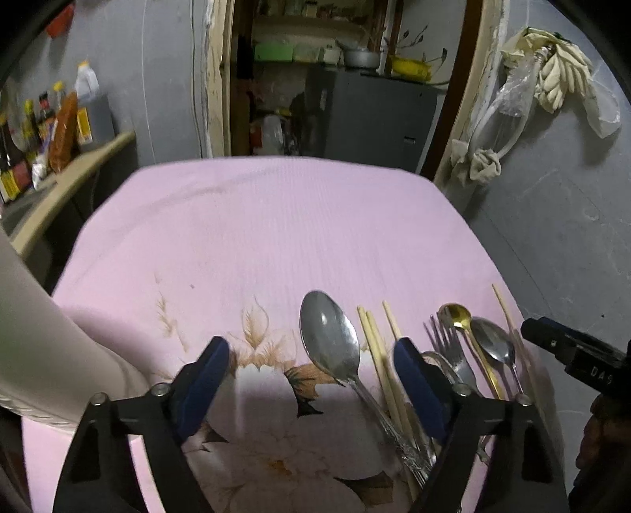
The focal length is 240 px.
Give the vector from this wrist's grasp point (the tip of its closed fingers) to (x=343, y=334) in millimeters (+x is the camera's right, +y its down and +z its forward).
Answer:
(20, 2, 16)

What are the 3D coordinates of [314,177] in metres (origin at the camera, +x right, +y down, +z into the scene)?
(0.003, -0.115, 0.271)

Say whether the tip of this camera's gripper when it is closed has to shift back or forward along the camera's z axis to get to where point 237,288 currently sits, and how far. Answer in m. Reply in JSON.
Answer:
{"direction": "forward", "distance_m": 0.032}

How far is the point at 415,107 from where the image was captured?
796 mm

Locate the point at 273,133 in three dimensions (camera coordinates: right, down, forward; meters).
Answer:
(-0.234, -0.858, 1.283)

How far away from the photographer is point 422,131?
89.3 centimetres

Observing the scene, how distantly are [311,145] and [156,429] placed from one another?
1.27 meters

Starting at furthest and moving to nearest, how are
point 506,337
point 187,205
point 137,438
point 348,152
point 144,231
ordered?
point 348,152 → point 187,205 → point 144,231 → point 506,337 → point 137,438

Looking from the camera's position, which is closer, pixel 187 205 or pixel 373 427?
pixel 373 427

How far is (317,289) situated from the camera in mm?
171

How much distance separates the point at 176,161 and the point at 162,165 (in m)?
0.33

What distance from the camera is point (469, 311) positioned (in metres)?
0.18

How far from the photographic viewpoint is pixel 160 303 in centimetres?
14.5

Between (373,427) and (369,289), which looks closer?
(373,427)

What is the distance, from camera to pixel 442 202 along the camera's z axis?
0.30 meters

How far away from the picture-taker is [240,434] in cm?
10.4

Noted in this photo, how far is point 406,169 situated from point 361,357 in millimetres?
1163

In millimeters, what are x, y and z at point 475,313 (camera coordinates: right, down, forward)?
(144, 34, 177)

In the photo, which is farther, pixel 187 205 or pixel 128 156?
pixel 128 156

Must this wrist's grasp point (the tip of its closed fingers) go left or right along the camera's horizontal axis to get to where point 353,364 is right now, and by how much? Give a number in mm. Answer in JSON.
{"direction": "right", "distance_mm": 26}

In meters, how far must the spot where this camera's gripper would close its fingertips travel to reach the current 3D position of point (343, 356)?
0.03

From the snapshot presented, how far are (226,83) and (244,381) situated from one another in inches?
24.82

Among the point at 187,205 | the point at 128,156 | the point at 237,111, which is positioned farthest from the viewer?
the point at 237,111

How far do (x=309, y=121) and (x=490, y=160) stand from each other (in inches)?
35.74

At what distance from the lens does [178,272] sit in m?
0.16

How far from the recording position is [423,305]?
175 mm

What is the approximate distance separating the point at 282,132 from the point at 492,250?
4.348 feet
